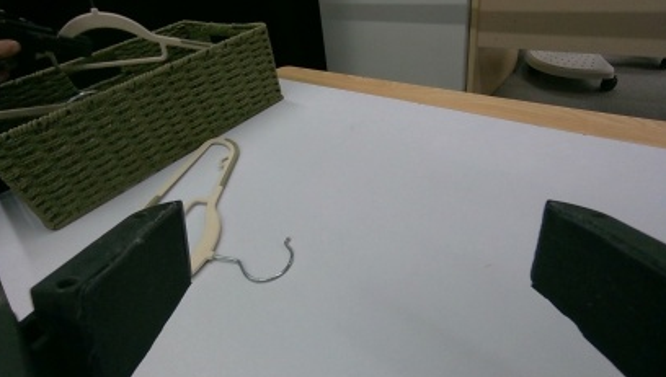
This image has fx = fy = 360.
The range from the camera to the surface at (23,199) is 38 cm.
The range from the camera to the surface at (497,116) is 48 cm.
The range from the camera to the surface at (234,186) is 42 cm.
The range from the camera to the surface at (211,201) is 40 cm.
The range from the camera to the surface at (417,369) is 23 cm.
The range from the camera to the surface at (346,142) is 46 cm.
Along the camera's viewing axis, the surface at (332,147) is 45 cm out.
